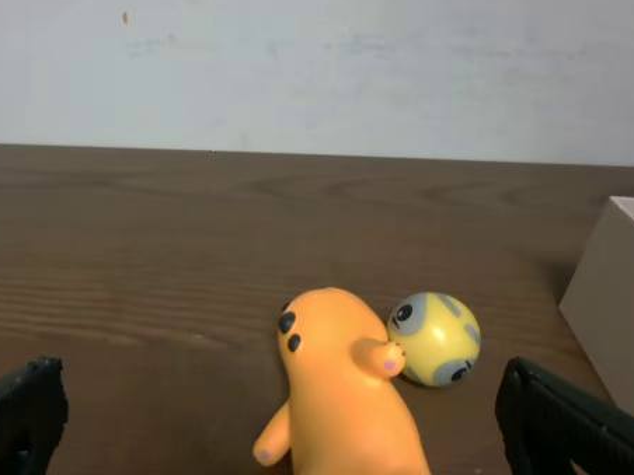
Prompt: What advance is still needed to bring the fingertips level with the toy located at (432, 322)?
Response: Looks like 155 mm.

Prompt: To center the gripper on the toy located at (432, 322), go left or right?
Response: Right, that's it.

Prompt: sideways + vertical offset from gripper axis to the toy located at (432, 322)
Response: It's 98 mm right and 106 mm down in the gripper's frame.

